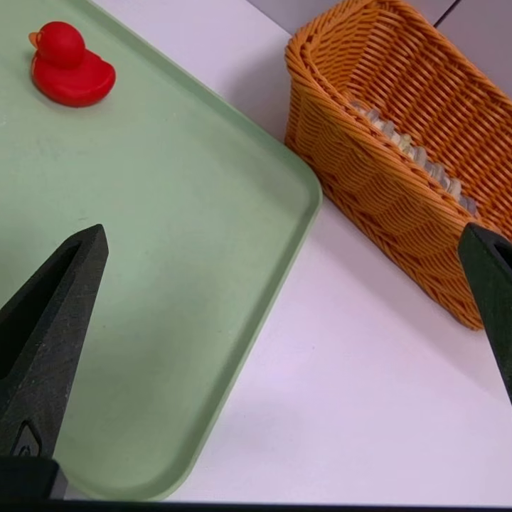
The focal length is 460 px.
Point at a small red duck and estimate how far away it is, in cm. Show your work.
Location: (75, 77)
Endpoints: (41, 90), (85, 47)
Apparent size = sqrt((85 - 41)**2 + (90 - 47)**2) = 62 px
Real size ~ 3.8 cm
Depth = focal length * real size / apparent size = 460 * 3.8 / 62 = 28.2 cm
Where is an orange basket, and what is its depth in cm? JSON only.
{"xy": [368, 54], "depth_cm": 41.7}
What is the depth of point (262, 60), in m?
0.419
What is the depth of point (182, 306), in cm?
26.9
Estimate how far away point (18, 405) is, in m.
0.068
